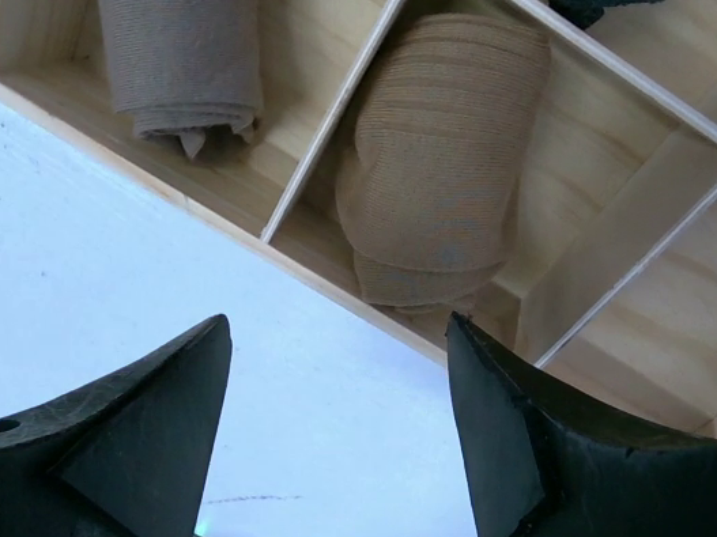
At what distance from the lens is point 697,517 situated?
46 mm

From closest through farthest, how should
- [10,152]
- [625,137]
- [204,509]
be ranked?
[625,137] < [10,152] < [204,509]

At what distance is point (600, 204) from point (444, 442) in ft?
0.490

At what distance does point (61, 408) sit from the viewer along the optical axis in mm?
85

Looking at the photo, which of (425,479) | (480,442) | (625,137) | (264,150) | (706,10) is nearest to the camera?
(480,442)

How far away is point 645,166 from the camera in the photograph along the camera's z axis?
0.197 metres

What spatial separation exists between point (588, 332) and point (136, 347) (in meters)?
0.230

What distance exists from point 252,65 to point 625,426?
0.496ft

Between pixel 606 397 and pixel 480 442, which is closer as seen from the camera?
pixel 480 442

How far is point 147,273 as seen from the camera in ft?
0.875

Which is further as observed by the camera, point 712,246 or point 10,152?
point 10,152

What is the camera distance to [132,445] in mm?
87

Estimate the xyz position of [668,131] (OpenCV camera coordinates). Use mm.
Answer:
(113, -50, 192)

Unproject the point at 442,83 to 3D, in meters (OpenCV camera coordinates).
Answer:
(0.024, -0.054, 0.155)

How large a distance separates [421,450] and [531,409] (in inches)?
8.76

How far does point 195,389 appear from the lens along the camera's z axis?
4.70 inches

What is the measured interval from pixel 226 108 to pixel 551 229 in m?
0.135

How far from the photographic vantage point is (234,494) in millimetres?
337

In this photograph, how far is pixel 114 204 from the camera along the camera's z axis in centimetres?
25.1

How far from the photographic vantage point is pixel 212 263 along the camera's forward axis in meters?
0.257

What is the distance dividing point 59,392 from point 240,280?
0.153 meters

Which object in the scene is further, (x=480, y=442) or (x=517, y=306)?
(x=517, y=306)

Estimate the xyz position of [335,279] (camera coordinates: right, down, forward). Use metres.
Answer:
(-0.008, 0.004, 0.194)
